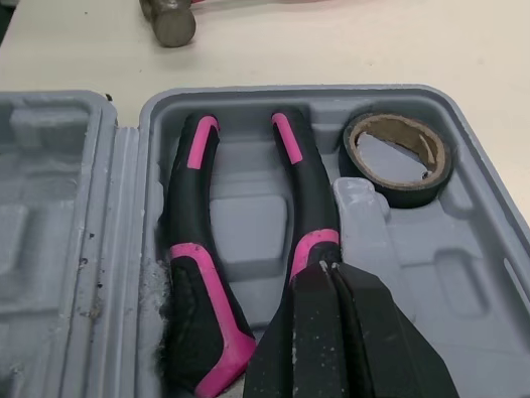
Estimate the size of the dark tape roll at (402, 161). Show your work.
Real size ≈ 4.2 cm
Edge pixels: (347, 127), (442, 187)
Size in pixels = √((442 - 347)² + (187 - 127)²) = 112 px
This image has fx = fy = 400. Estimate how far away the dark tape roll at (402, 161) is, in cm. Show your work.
Distance from the camera = focal length × real size / size in pixels = 400 × 4.2 / 112 = 15.0 cm
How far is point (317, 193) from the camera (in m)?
0.127
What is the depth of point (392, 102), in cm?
15.6
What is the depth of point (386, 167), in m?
0.147
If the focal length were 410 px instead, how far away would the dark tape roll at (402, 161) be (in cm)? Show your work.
Distance from the camera = focal length × real size / size in pixels = 410 × 4.2 / 112 = 15.4 cm
